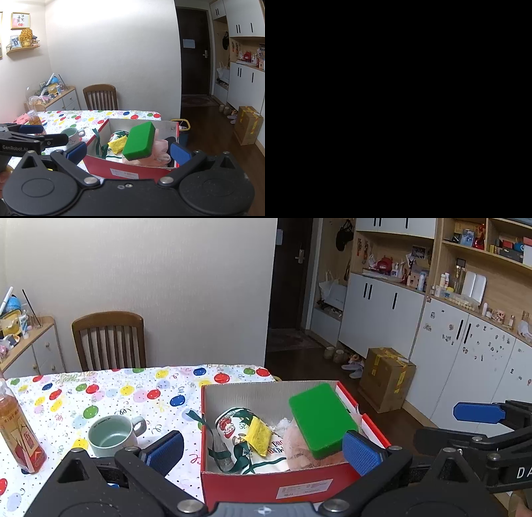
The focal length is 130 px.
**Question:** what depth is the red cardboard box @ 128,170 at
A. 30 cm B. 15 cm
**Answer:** A

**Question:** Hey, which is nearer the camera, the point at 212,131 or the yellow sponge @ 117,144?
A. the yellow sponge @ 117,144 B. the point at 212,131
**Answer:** A

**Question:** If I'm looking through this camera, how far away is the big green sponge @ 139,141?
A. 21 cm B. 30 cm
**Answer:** B

